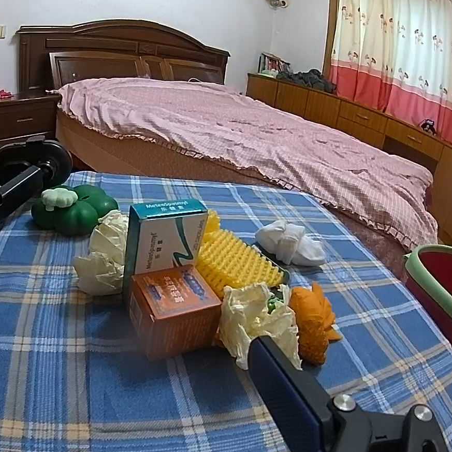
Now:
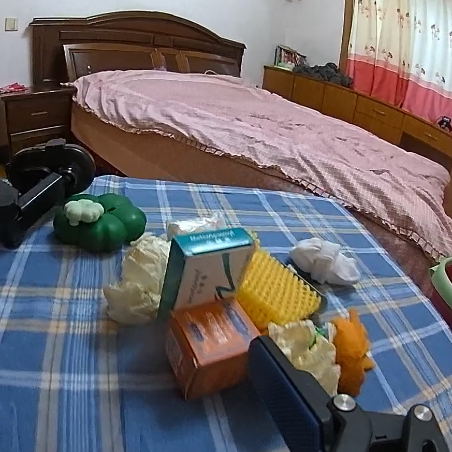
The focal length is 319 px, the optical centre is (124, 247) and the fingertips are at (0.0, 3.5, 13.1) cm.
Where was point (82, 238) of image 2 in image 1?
[57, 223]
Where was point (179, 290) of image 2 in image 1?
[137, 254]
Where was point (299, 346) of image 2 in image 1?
[254, 305]
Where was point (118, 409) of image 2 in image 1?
[84, 369]
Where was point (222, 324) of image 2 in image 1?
[179, 286]
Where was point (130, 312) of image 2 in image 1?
[96, 280]
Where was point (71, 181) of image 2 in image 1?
[49, 174]
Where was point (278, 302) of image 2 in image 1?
[237, 271]
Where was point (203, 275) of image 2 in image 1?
[159, 240]
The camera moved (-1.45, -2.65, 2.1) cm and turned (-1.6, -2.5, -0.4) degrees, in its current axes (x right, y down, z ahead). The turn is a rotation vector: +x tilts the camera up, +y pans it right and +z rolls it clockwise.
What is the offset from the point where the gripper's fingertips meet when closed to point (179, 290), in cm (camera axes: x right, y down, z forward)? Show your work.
Same point in image 1: (137, 254)
Lens distortion: small
Without the rotation = (137, 254) rotated by (1.6, 2.5, 0.4) degrees = (151, 245)
Disparity in y = 245 - 290 = -45 px
Pixels from centre = 245 - 247 = -2 px
Depth = (focal length × move down - pixels from centre × move ahead) / disparity = (319 × (-2.65) - (-2) × 2.1) / (-45) = (-845.35 - (-4.2)) / (-45) = -841.15 / (-45) = 18.7 cm
Right of the camera = (x - centre x) × depth / focal length = (179 - 124) × 18.7 / 319 = 3.2 cm
Down from the camera = (y - centre y) × depth / focal length = (290 - 247) × 18.7 / 319 = 2.5 cm
Offset = (right, down, depth) - fingertips = (3.2, 2.5, 18.7) - (0.0, 3.5, 13.1) = (3.2, -1.0, 5.6) cm
Between the fingers? no
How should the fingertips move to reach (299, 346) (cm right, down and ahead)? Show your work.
Same point in image 1: (254, 305)
Lens distortion: too large to triangulate
Estimated depth ≈ 16.0 cm
Right of the camera ≈ 10.2 cm
Down from the camera ≈ 5.8 cm
Offset = (right, down, depth) - fingertips = (10.2, 5.8, 16.0) - (0.0, 3.5, 13.1) = (10.2, 2.3, 2.9) cm
Between the fingers? no
